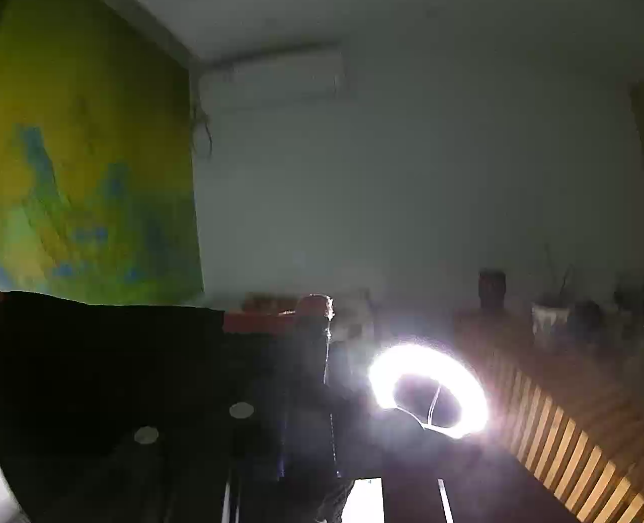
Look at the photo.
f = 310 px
The distance from the camera to the spot at pixel 497,67 is 164 cm.
Of the pair the spot at pixel 435,95 and the spot at pixel 118,75, the one farther out is the spot at pixel 435,95.
Of the spot at pixel 99,185 and the spot at pixel 425,136, the more distant from the viewpoint is the spot at pixel 425,136.
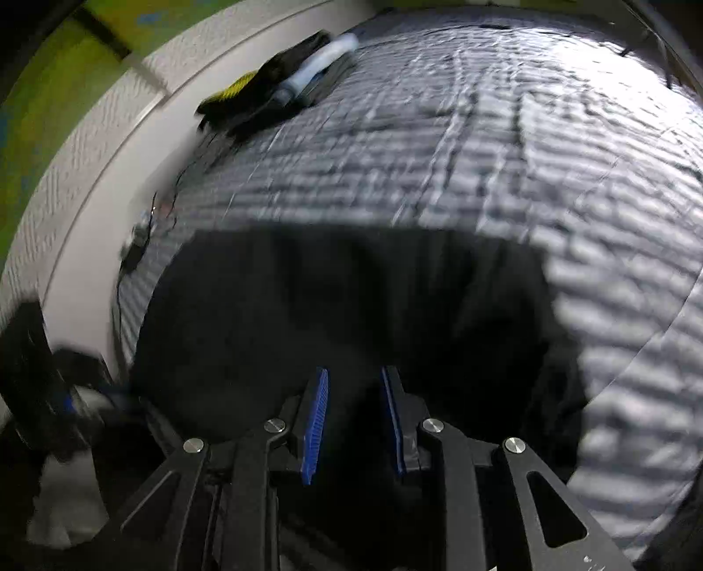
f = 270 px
The distance from the camera to the spot at pixel 352,96 is 33 cm.
Of the pair the spot at pixel 352,160 and the spot at pixel 264,494, the one farther out is the spot at pixel 352,160.
Of the spot at pixel 272,473 and the spot at pixel 465,376, the more distant from the viewpoint is the spot at pixel 465,376.
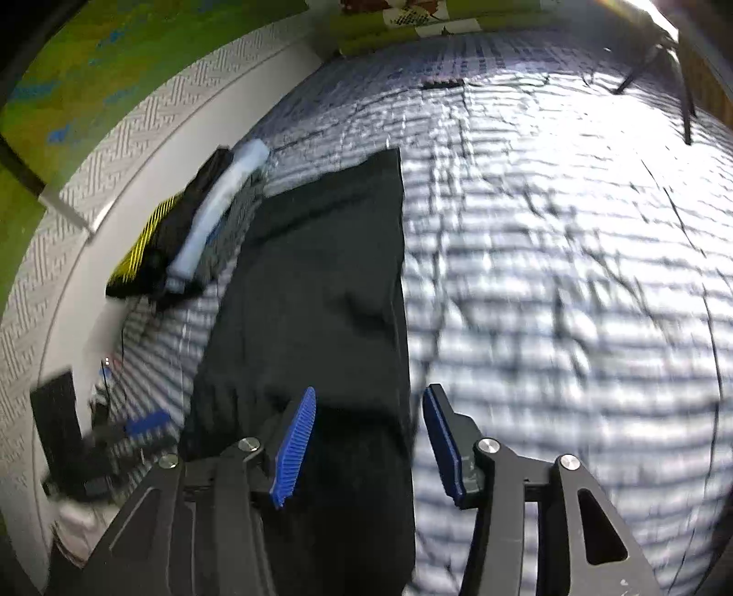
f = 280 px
The distance from the camera to the spot at pixel 137,313 is 52 cm.
Of the pair the spot at pixel 337,456 and the spot at pixel 478,485, the one farther out is the spot at pixel 337,456.
Of the spot at pixel 277,385 and the spot at pixel 298,545, the more distant from the viewpoint is the spot at pixel 277,385.
